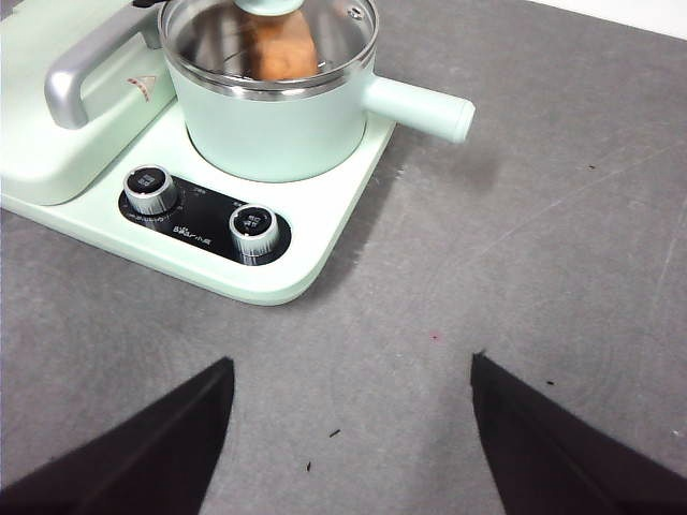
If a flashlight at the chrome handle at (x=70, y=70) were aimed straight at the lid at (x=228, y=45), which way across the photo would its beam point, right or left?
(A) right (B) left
A
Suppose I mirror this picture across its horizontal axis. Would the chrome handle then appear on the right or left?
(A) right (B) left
B
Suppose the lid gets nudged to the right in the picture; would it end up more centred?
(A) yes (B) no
A
